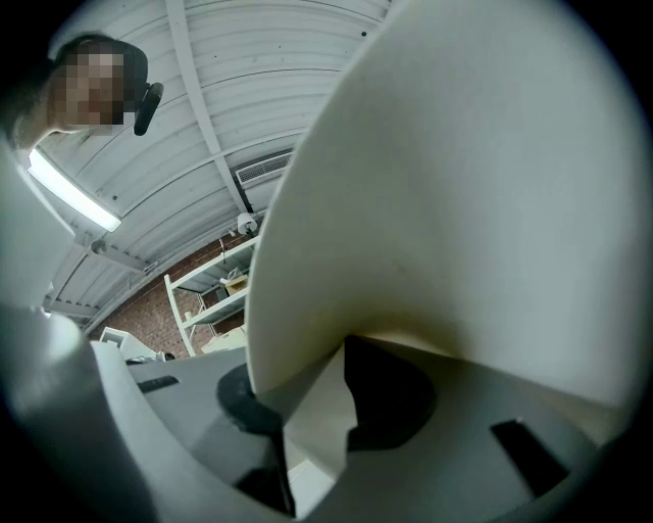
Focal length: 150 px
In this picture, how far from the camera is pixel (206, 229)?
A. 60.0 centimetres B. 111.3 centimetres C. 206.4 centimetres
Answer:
C
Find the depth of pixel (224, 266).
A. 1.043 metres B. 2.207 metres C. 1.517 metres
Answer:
C
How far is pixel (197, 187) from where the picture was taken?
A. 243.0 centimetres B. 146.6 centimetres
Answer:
B
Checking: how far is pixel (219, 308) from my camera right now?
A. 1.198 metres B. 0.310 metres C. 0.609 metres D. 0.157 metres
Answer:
A
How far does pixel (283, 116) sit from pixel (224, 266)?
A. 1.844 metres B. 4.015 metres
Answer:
A
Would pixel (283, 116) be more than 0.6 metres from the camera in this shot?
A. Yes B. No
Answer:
A
